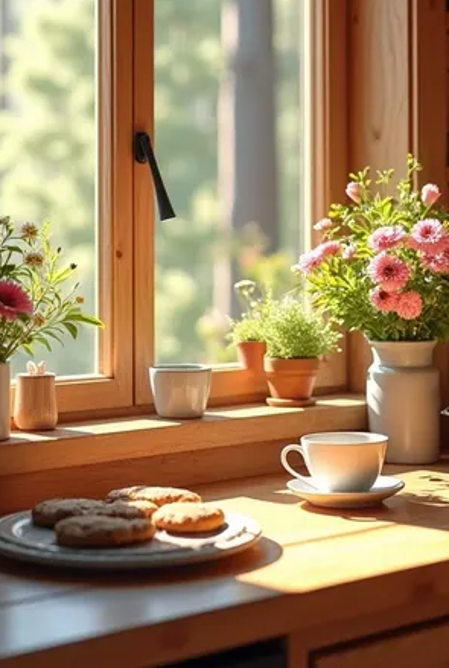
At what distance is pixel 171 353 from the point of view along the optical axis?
2.65 meters

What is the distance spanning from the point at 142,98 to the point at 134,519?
90 cm

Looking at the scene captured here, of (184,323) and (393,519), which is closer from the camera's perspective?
(393,519)

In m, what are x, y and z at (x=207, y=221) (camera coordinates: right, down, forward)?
(-0.03, -0.21, 2.75)

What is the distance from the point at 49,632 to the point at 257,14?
1.66 m

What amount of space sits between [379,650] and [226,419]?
2.22 ft

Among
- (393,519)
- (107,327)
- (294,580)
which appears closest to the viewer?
(294,580)

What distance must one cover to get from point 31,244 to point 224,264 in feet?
1.75

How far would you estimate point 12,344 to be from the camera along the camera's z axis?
225cm

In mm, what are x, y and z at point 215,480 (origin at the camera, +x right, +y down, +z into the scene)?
(-15, 244, 2489)

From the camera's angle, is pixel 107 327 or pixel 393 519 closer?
pixel 393 519

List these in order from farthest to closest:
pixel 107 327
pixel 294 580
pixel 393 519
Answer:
pixel 107 327, pixel 393 519, pixel 294 580

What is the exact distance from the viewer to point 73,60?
257 cm

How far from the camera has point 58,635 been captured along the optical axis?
1.57 meters

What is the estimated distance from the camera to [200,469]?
8.10 feet

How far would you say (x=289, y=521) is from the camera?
216 cm

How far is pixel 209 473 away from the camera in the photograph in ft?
8.14

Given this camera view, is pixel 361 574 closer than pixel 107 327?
Yes

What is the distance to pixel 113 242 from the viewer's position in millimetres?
2535

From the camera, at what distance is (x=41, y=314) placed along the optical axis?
7.64ft

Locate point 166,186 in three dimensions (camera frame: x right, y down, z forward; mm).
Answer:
(-104, -264, 2634)

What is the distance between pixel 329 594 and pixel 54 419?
0.72 meters

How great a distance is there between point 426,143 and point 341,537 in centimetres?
97
